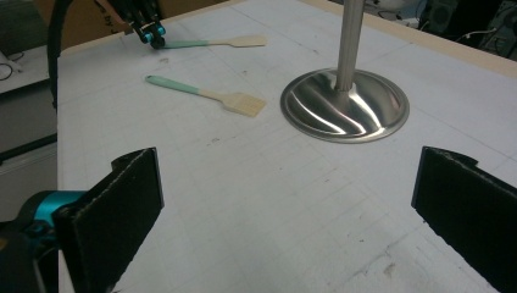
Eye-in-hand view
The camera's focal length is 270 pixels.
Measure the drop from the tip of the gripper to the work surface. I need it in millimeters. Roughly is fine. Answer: Roughly 112 mm
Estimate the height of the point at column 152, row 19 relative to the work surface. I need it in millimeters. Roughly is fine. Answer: Roughly 51 mm
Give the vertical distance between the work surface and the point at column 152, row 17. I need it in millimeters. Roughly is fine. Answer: Roughly 53 mm
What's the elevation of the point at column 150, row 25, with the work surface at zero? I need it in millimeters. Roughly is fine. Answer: Roughly 44 mm
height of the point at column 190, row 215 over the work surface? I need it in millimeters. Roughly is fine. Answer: Roughly 0 mm
